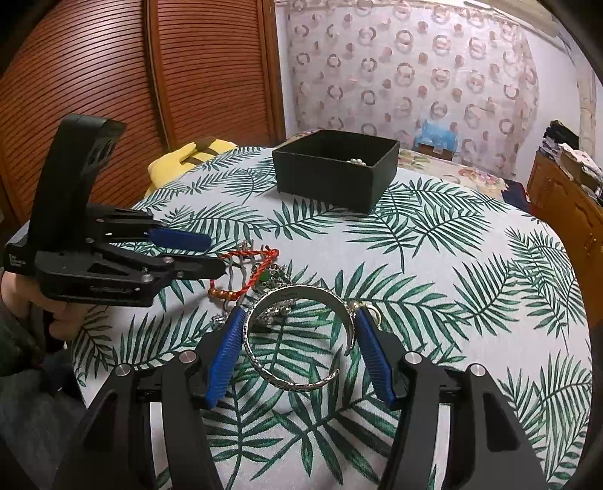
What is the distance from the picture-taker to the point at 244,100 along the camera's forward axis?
101.6 centimetres

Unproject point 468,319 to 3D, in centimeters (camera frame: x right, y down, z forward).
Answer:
(13.0, 5.0, 14.0)

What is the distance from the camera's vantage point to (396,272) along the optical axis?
0.598 feet

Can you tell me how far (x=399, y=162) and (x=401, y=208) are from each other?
39.40 inches

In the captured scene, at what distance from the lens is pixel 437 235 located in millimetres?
210

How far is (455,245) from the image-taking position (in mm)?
199

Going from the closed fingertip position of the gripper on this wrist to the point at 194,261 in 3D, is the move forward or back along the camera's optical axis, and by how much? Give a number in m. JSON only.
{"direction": "forward", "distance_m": 0.024}

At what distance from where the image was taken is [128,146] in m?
0.63

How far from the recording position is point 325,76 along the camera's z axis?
66.01 inches

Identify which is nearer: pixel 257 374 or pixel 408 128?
pixel 257 374

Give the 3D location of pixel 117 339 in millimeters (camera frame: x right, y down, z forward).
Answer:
(-159, 74, 146)

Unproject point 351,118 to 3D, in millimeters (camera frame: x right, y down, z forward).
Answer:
(470, -1261, 1859)

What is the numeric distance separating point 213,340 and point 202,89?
1.11m

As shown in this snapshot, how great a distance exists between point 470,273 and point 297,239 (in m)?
0.17

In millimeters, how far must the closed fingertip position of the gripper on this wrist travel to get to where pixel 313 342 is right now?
28

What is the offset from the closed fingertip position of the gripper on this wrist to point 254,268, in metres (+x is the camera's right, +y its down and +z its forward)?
(-0.039, -0.024, 0.059)

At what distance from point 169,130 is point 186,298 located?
88.7 centimetres

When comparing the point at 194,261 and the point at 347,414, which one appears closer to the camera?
the point at 347,414

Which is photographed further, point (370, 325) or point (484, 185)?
point (484, 185)

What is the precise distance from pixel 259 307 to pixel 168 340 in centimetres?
9.0

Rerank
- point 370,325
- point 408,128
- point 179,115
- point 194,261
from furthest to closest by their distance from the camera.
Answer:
point 408,128 → point 179,115 → point 194,261 → point 370,325

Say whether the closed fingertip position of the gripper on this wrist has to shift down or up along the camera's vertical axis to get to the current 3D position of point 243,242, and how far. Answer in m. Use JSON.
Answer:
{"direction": "up", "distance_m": 0.048}

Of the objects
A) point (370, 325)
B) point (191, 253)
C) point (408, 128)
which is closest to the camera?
point (370, 325)

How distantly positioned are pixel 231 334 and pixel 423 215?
0.24 metres

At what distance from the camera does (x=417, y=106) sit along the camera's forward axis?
58.77 inches

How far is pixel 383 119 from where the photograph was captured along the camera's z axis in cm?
172.2

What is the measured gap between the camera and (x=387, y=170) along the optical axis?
252 mm
